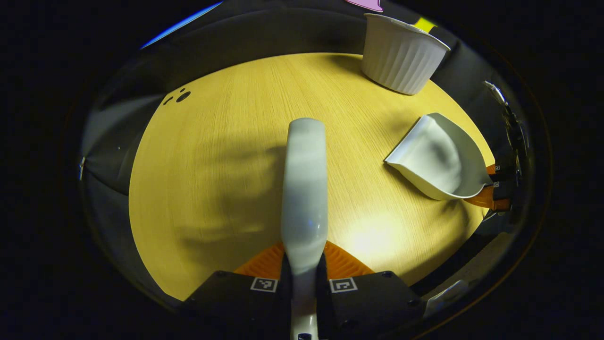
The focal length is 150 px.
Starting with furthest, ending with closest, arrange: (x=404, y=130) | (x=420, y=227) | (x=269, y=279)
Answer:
(x=404, y=130) → (x=420, y=227) → (x=269, y=279)

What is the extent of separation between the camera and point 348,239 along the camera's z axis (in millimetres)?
158

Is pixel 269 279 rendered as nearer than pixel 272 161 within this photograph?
Yes

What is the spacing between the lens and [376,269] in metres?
0.140

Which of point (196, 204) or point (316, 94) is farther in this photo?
point (316, 94)

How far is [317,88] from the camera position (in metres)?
0.250

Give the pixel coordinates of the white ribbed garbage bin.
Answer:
[401, 61]

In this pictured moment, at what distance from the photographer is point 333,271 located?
0.260 feet

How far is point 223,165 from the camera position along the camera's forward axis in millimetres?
190

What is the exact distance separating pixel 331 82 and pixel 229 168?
0.272m

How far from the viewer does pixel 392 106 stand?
23.9cm

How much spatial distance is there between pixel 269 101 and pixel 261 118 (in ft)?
0.157

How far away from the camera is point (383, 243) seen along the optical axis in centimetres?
15.3

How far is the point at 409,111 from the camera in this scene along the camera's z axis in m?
0.236

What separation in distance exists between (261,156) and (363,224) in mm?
163

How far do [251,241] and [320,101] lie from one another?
263 mm

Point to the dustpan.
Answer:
(439, 160)

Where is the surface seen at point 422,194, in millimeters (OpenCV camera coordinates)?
(182, 38, 174)

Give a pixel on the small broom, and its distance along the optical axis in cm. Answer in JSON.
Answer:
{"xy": [304, 188], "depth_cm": 9.6}

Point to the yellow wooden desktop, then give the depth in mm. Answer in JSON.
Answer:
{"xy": [212, 165], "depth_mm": 190}

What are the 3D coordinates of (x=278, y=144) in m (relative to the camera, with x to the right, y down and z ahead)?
(-0.032, -0.043, 0.200)
